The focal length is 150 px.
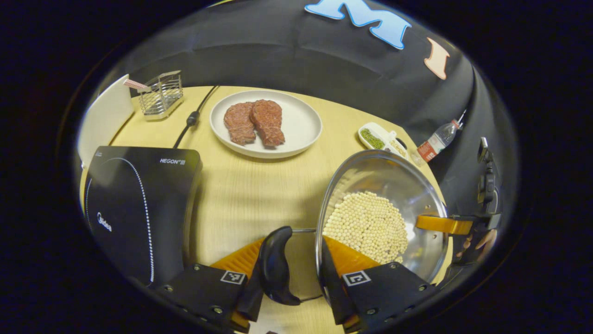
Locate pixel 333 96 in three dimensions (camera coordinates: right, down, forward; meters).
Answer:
(0.133, -0.298, 0.459)

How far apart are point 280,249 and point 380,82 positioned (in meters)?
0.63

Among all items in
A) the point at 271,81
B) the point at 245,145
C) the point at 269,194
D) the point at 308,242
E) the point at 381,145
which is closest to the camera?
the point at 308,242

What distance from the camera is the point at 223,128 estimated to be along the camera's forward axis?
232 millimetres

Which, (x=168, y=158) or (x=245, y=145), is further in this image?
(x=245, y=145)

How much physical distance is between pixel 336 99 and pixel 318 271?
55.4 centimetres

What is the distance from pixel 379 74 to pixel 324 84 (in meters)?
0.23

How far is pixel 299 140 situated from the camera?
26.7 cm

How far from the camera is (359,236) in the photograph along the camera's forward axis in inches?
6.77

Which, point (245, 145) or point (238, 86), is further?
point (238, 86)

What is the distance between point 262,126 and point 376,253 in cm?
29.0

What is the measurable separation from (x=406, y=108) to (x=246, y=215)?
763 mm

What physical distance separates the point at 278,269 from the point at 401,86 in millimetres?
723

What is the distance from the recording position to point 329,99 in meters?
0.47

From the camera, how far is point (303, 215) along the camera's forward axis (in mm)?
192

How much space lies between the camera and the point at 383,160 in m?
0.20

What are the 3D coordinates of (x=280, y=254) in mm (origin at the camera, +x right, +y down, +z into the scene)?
(-12, 73, 95)

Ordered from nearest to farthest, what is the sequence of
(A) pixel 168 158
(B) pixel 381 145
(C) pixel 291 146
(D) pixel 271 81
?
(A) pixel 168 158 → (C) pixel 291 146 → (B) pixel 381 145 → (D) pixel 271 81

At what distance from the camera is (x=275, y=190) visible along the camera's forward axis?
0.20m

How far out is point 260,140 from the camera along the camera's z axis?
24.1 cm

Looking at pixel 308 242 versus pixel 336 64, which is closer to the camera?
pixel 308 242

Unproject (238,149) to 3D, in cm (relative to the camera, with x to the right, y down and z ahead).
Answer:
(-8.2, -3.3, 19.6)

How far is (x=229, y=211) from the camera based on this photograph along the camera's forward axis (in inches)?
6.52
